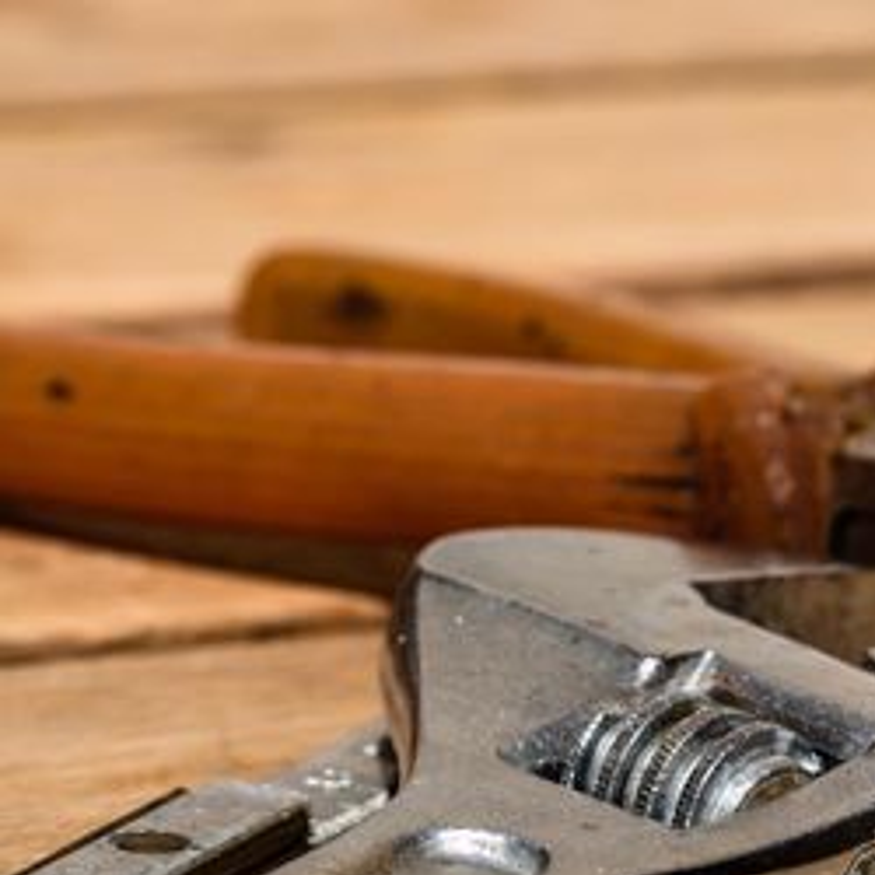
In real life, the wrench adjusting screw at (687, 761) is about 2.0 centimeters long.
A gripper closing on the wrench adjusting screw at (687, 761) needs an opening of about 1.1 centimeters.
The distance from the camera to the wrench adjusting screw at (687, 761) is 40.2 centimeters.
